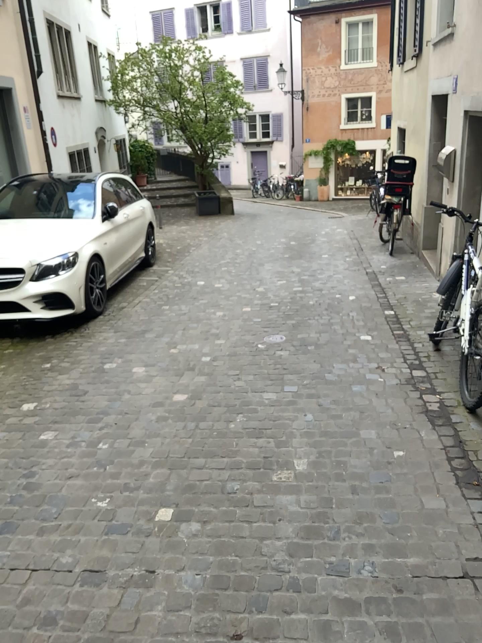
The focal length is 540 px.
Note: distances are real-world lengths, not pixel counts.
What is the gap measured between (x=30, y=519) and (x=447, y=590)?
1.77 meters

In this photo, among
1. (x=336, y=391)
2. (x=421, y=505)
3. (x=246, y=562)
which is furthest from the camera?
(x=336, y=391)

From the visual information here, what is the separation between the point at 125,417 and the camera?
3398mm

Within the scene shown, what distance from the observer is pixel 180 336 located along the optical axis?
485cm

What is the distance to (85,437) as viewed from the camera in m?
3.17

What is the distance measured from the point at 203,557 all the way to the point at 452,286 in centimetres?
246

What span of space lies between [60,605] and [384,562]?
1.21 meters

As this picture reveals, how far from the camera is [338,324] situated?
16.2ft

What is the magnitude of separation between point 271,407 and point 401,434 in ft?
2.72

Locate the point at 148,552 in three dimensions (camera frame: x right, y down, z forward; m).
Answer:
(-0.37, 0.97, 2.19)

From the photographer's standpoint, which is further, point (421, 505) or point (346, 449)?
point (346, 449)

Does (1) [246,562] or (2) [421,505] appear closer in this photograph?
(1) [246,562]

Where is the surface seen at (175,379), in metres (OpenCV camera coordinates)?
(-0.47, 0.47, 3.94)

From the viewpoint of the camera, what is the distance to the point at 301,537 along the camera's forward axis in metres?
2.22

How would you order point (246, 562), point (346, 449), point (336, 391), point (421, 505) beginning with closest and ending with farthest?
point (246, 562), point (421, 505), point (346, 449), point (336, 391)

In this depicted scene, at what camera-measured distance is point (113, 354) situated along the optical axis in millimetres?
4516

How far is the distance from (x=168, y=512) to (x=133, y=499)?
21cm

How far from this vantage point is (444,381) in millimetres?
3562

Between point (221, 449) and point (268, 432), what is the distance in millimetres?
320

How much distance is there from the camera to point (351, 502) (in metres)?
2.42

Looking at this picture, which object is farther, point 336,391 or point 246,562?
point 336,391

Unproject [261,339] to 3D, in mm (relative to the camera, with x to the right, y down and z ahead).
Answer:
(184, 214, 4680)

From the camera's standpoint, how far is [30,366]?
4.40 m
